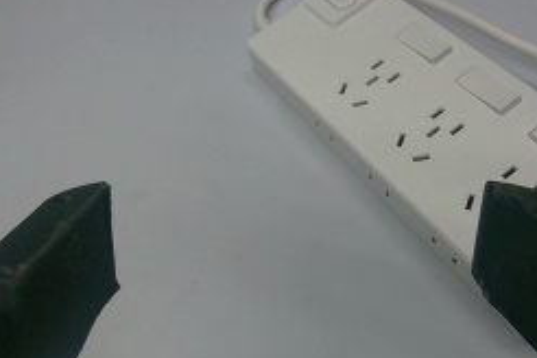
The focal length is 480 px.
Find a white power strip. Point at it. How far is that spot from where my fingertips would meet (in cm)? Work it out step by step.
Where the fingertips would meet: at (287, 206), depth ≈ 11.2 cm
White power strip: at (435, 123), depth ≈ 23.3 cm
Forward = object depth - fingertip depth = 23.3 - 11.2 = 12.1 cm
Right of the fingertips ≈ 8.2 cm
Down from the fingertips ≈ -3.4 cm
Total distance = √(forward² + right² + down²) = √(12.1² + 8.2² + (-3.4)²) = 15.0 cm
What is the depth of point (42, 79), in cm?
35.4
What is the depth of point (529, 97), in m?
0.23
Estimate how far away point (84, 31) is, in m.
0.37
